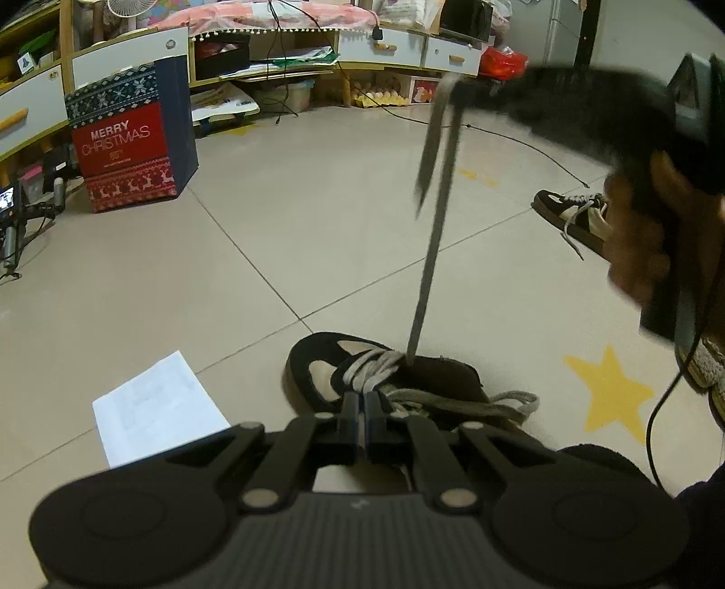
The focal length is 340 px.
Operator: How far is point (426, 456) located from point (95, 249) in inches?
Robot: 25.6 inches
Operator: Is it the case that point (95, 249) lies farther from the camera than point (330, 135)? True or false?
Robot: false
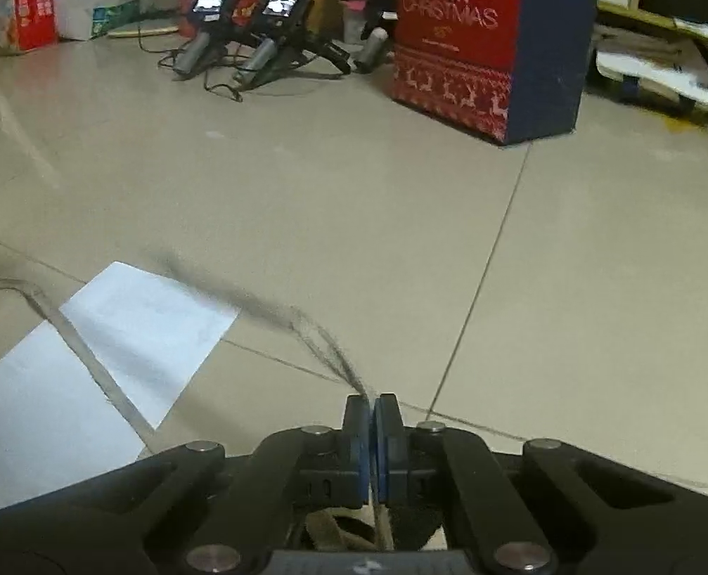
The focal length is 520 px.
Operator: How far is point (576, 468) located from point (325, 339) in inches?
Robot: 10.2 inches
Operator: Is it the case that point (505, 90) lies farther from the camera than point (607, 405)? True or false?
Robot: true
